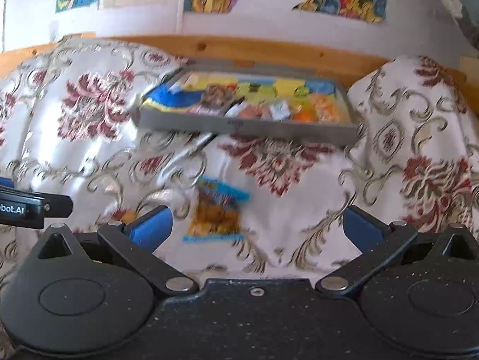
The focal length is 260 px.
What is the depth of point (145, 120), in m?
0.407
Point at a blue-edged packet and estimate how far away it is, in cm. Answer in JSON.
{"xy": [217, 208], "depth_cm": 30.9}
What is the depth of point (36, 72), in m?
0.398
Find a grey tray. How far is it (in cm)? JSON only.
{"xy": [247, 127], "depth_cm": 38.6}
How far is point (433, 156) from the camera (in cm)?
27.1
